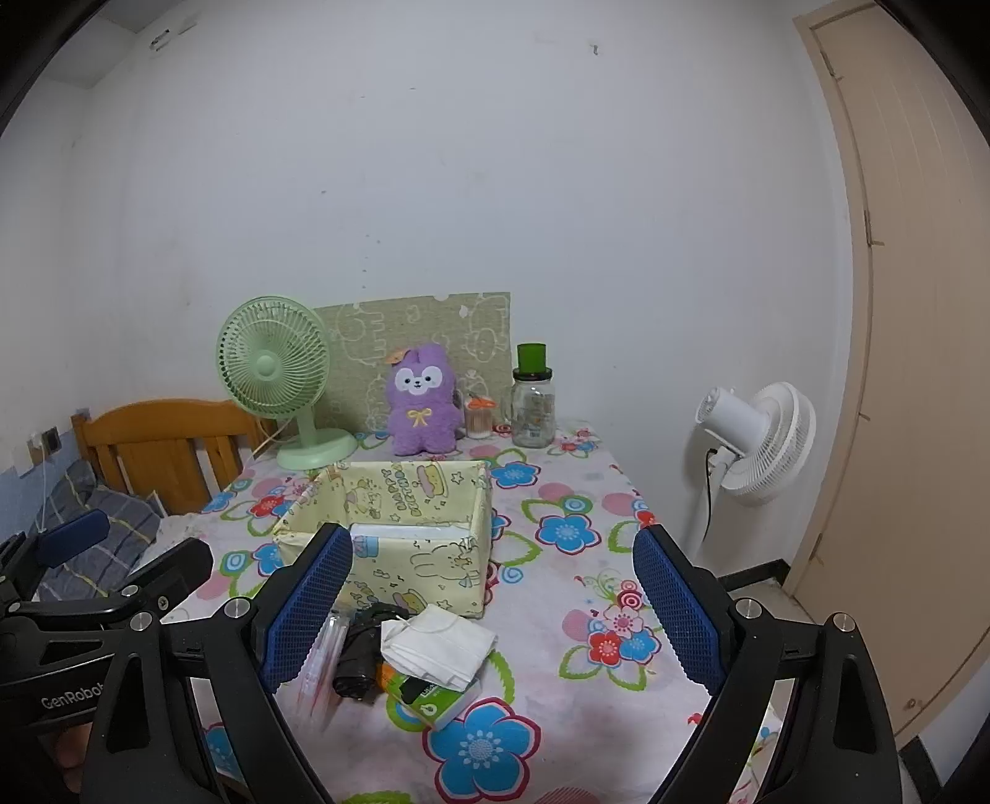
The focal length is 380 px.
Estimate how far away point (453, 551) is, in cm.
29.6
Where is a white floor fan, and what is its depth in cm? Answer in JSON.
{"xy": [765, 433], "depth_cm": 64.6}
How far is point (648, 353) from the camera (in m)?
0.793
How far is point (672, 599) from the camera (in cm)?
8.2
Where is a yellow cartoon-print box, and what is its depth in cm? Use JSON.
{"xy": [417, 520], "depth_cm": 45.2}
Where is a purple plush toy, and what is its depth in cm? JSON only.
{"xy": [424, 417], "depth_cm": 68.0}
